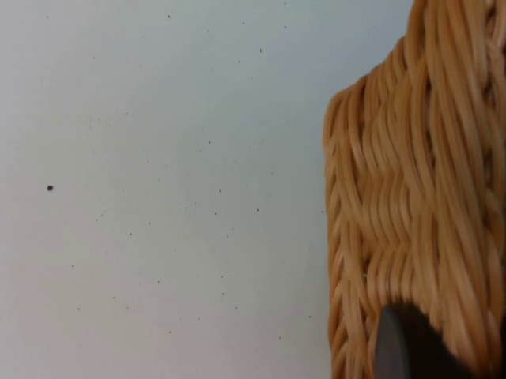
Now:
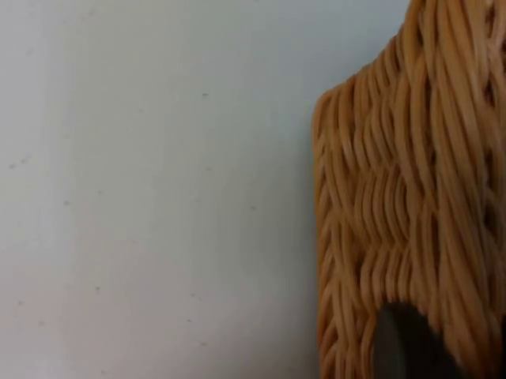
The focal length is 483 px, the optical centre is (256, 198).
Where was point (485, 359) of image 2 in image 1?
on the gripper
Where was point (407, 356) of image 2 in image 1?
on the gripper
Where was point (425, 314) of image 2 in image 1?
on the gripper
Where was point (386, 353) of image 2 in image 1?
on the gripper
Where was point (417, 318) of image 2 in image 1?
on the gripper
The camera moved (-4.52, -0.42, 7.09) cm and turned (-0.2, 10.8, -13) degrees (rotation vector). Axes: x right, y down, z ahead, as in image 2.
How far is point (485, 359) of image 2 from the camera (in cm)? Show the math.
In image 1: it moves with the camera, so can't triangulate
Depth by eye: about 8.7 cm
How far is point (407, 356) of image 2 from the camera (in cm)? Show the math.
In image 1: it moves with the camera, so can't triangulate
Depth by eye: about 9.3 cm
